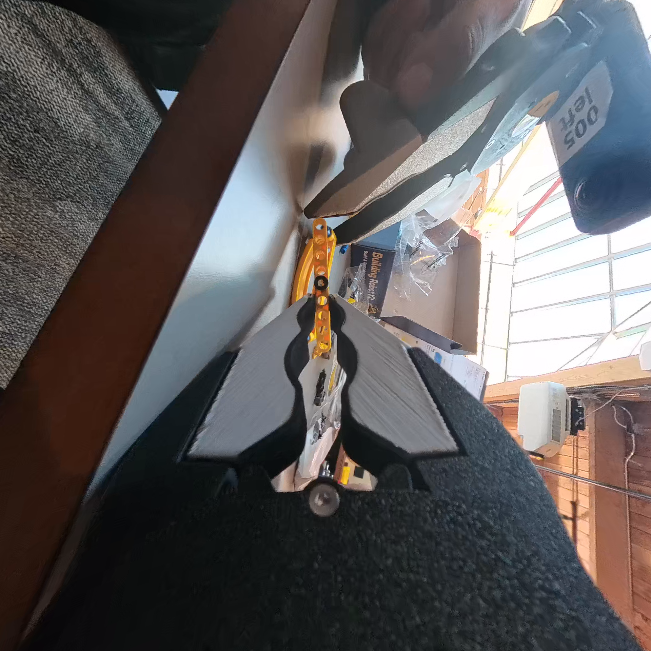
| closer to viewer pixel 645,450 vs pixel 472,75 | pixel 472,75 |
| distant one of pixel 538,441, pixel 649,203 | pixel 538,441 |
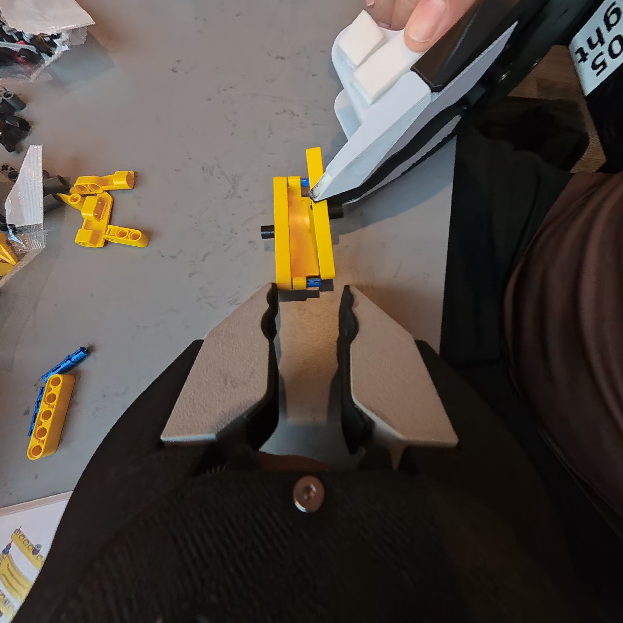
| closer to viewer pixel 537,231 vs pixel 4,499 | pixel 4,499 |
| distant one of pixel 199,595, pixel 547,309 | pixel 547,309 |
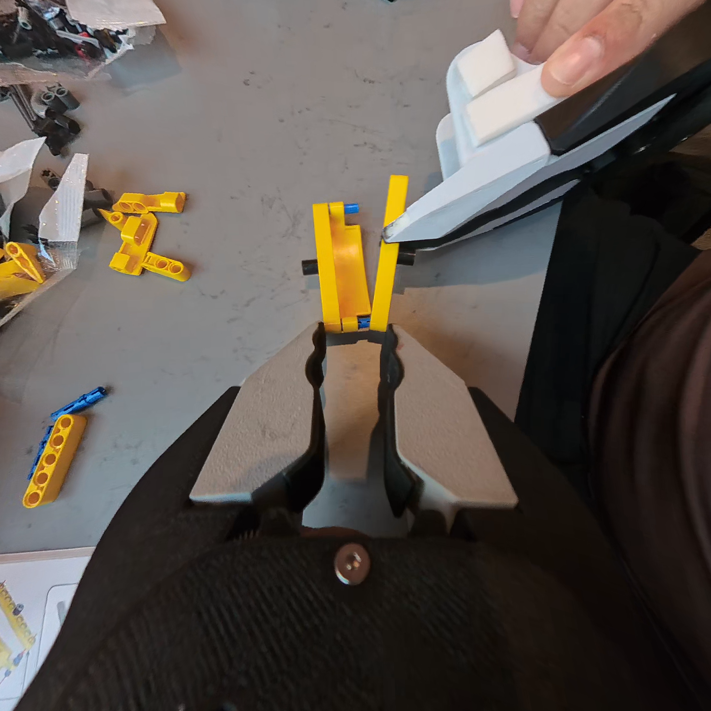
| closer to viewer pixel 665,120 vs pixel 329,175 | pixel 665,120 |
| distant one of pixel 186,525, pixel 33,22 | pixel 33,22 |
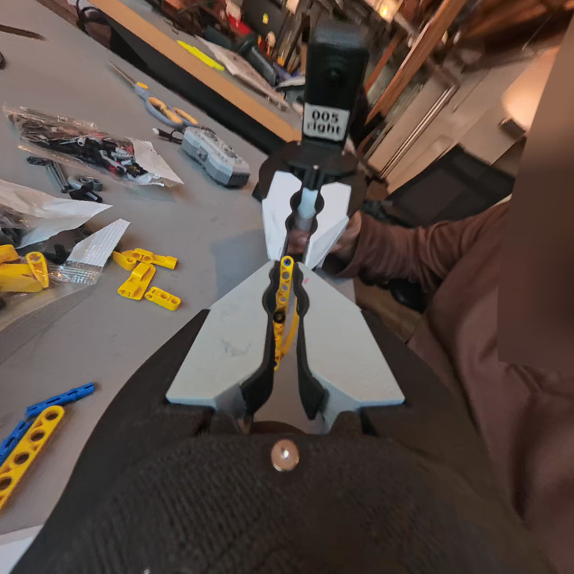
| closer to viewer pixel 160,123 vs pixel 156,296 | pixel 156,296 |
| distant one of pixel 116,414, pixel 210,157 | pixel 210,157 |
